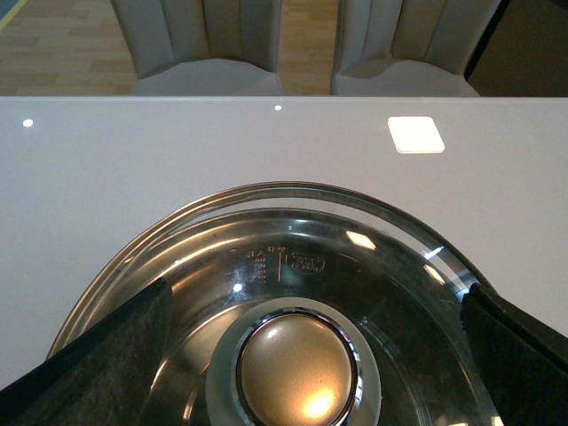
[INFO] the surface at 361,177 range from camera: 45.6 centimetres
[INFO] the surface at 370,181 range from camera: 45.2 centimetres
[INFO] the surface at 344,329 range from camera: 12.6 centimetres
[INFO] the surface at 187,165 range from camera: 46.2 centimetres
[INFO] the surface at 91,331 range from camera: 7.6 centimetres
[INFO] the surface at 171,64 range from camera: 113.9 centimetres
